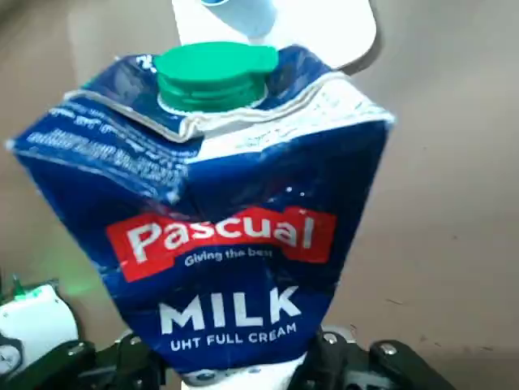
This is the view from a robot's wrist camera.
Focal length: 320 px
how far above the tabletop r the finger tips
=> The drop is 25.7 cm.
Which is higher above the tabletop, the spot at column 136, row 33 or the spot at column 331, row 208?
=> It's the spot at column 331, row 208.
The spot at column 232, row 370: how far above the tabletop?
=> Its height is 30.7 cm.
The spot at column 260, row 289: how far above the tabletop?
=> It's 31.8 cm up.
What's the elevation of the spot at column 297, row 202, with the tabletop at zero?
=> It's 32.9 cm up.
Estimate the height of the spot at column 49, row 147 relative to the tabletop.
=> It's 36.0 cm up.
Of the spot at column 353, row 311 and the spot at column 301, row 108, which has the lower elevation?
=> The spot at column 353, row 311 is lower.
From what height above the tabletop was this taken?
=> The camera is at 39.6 cm.
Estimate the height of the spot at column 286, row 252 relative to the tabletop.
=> Its height is 32.0 cm.
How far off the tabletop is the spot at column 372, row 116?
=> Its height is 33.4 cm.
